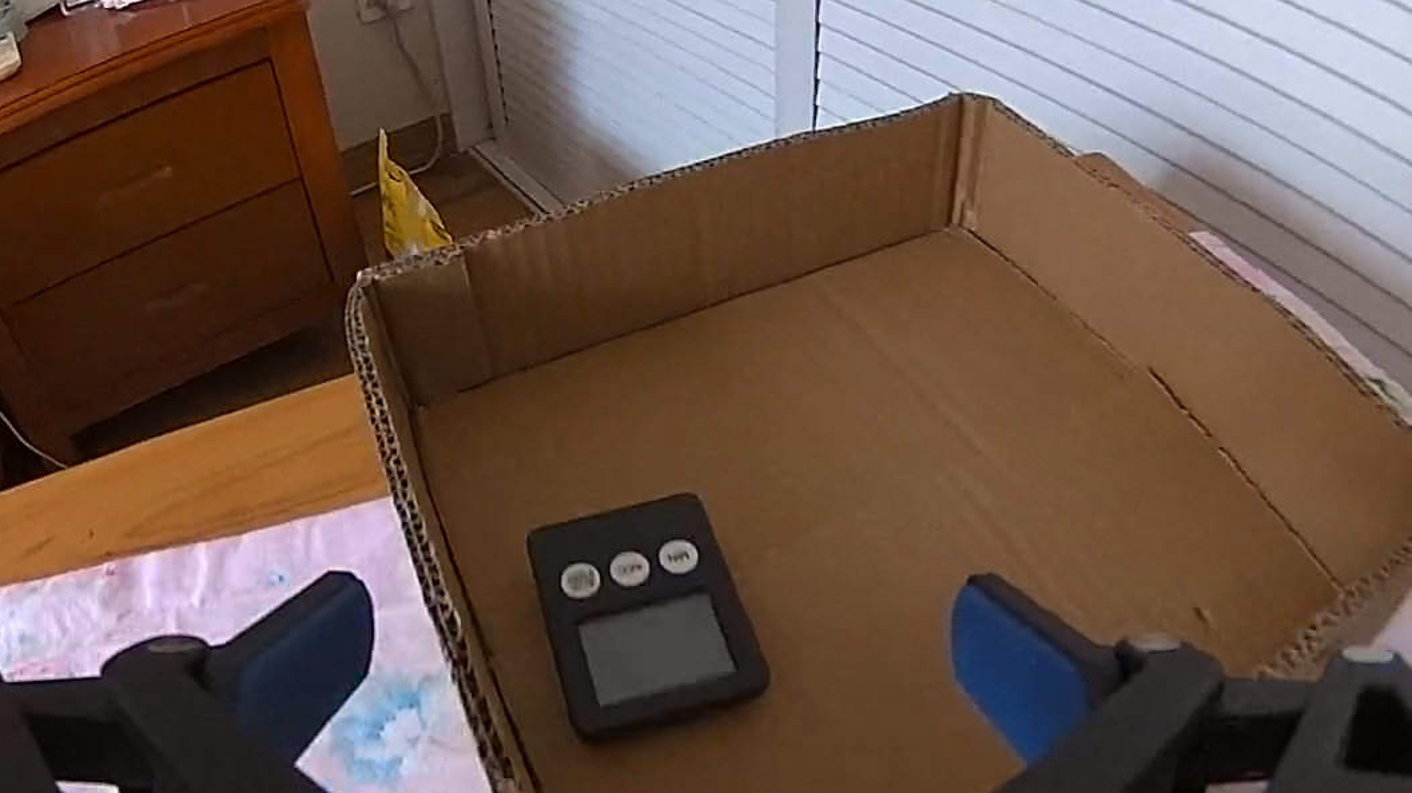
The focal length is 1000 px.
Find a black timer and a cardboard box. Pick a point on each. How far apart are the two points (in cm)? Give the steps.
Black timer: at (645, 616), depth ≈ 25.9 cm
Cardboard box: at (1329, 374), depth ≈ 24.6 cm
Offset in the image plane ≈ 21.1 cm
Depth offset = 25.9 - 24.6 = 1.3 cm
Straight-line distance = √(offset in the image plane² + depth offset²) = √(21.1² + 1.3²) = 21.1 cm
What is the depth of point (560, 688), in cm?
25.6
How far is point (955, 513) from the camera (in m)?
0.296
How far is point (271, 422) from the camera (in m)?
0.363
